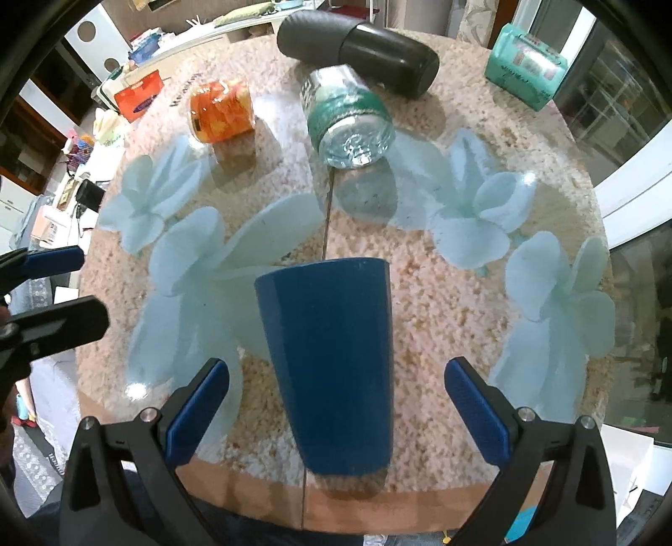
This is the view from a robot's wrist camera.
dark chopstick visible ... no
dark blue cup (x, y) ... <332, 361>
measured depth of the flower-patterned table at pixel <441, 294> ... 18.1 cm
